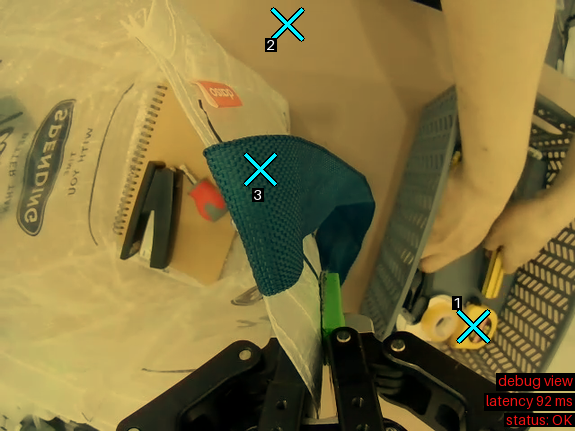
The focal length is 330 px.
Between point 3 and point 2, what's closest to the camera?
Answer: point 3
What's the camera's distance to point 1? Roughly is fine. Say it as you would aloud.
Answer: thirty-five centimetres
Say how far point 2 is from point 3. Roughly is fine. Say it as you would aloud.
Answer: thirty-six centimetres
